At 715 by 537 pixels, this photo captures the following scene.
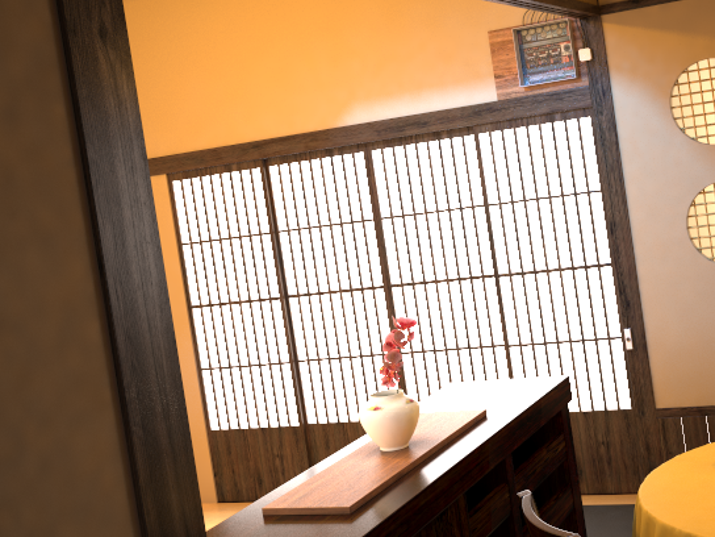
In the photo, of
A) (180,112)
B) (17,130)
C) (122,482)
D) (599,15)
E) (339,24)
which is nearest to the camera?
(17,130)

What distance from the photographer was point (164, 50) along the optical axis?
22.7 feet

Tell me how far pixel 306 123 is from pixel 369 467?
345cm

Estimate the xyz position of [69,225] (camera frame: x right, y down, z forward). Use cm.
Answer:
(-53, -8, 221)

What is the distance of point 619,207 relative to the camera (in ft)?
19.0

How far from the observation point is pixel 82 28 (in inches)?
89.4

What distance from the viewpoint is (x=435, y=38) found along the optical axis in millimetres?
6120

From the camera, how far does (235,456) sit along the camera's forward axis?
279 inches

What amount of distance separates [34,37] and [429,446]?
1.85 meters

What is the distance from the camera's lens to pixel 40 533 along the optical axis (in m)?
2.09

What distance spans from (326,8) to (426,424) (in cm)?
323

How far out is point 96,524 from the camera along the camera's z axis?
2.21m

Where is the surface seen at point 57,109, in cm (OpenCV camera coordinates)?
(-56, -30, 221)

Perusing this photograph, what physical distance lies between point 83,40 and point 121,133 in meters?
0.20

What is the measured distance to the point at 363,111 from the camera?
6376 millimetres

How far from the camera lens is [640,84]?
5660mm

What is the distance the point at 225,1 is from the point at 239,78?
44 cm

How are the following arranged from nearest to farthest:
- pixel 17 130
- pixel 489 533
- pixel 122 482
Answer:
1. pixel 17 130
2. pixel 122 482
3. pixel 489 533

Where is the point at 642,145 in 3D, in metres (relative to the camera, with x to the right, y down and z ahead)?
(1.42, -0.61, 5.70)

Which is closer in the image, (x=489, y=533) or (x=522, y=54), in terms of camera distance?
(x=489, y=533)

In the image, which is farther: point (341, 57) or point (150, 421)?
point (341, 57)

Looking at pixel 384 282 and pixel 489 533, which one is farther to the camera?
pixel 384 282

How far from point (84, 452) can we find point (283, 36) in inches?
183
